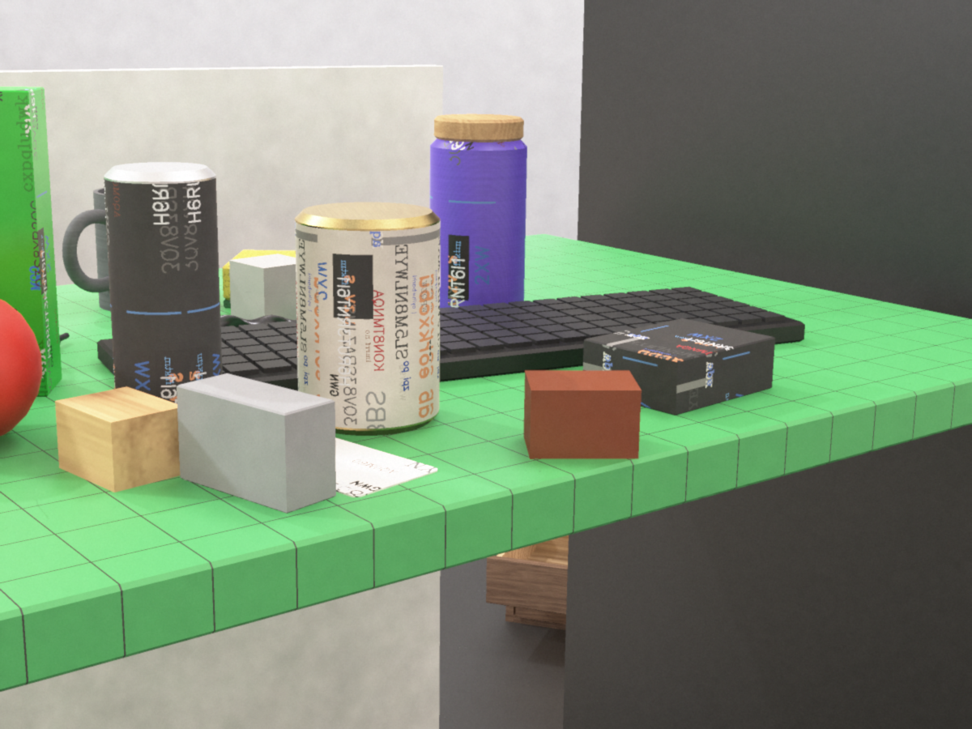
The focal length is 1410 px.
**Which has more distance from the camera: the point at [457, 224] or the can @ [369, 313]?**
The point at [457, 224]

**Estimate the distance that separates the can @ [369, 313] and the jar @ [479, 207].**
285mm

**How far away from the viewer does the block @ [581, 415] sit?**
676mm

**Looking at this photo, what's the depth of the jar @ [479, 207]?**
963mm

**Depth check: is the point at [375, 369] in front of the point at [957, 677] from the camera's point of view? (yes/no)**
Yes

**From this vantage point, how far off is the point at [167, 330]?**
677mm

